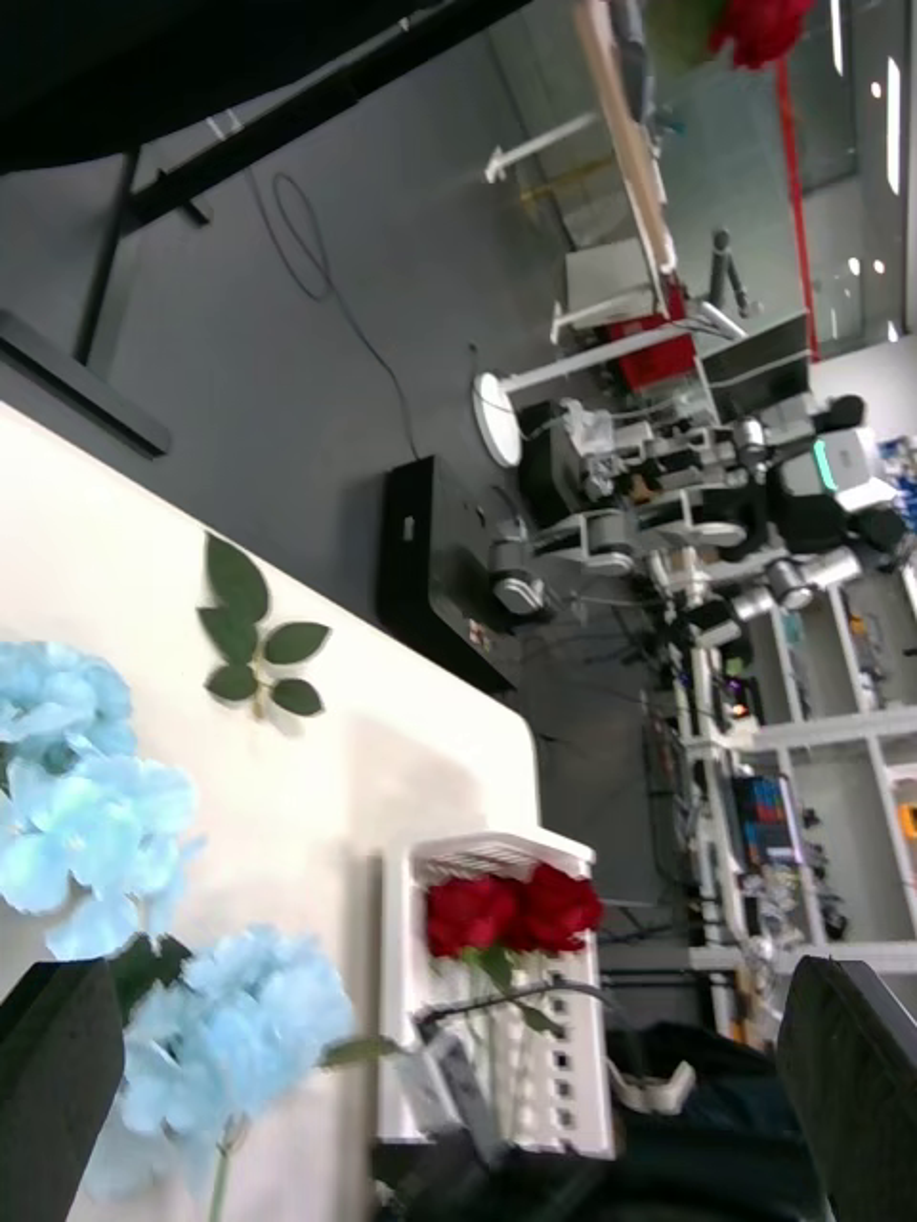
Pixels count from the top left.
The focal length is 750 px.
Input: Seen by the camera, which item is not farther right, the blue flower at (x=48, y=701) or the red flower at (x=457, y=913)?
Output: The blue flower.
Input: From the camera's view, the red flower at (x=457, y=913) is not on which side of the blue flower at (x=48, y=701): right or left?
Output: Left.
Input: If the red flower at (x=457, y=913) is ranked as more distant from the camera than the blue flower at (x=48, y=701), is that ranking correct or wrong?
Output: Correct.
